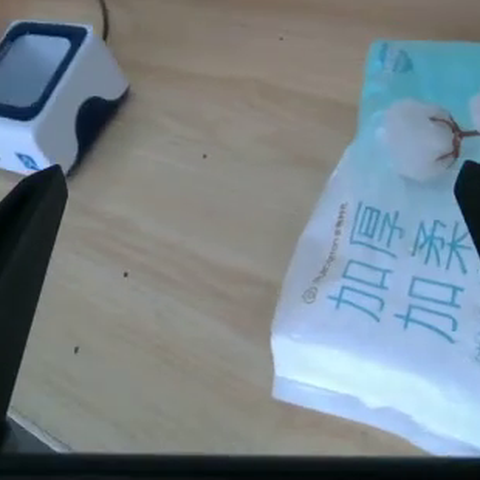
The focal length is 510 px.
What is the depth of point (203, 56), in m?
0.416
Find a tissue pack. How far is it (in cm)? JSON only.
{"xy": [400, 294], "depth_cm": 22.0}
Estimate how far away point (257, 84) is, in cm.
38.3
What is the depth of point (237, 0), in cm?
44.0
